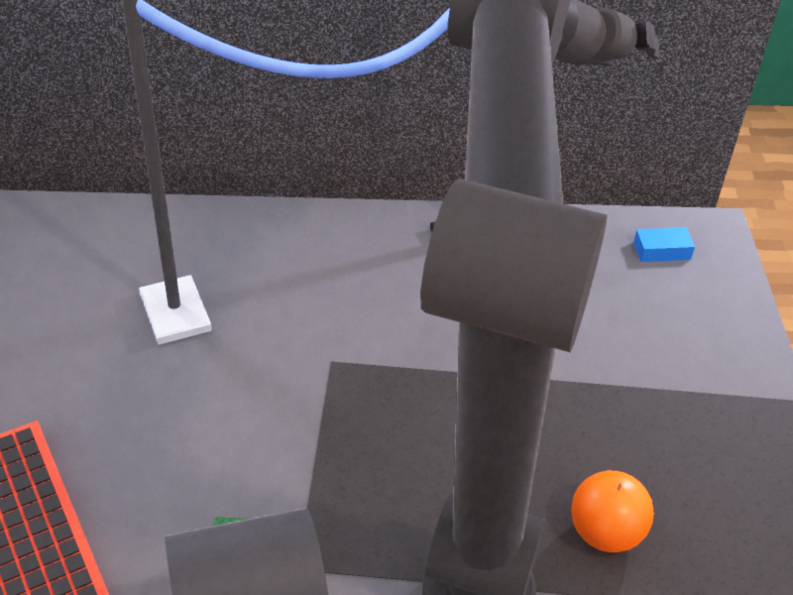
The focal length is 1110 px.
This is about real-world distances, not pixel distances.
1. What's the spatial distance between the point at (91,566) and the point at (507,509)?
About 43.6 centimeters.
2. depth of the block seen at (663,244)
About 140.0 centimeters.
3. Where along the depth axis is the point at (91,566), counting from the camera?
About 105.1 centimeters.
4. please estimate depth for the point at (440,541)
About 95.9 centimeters.
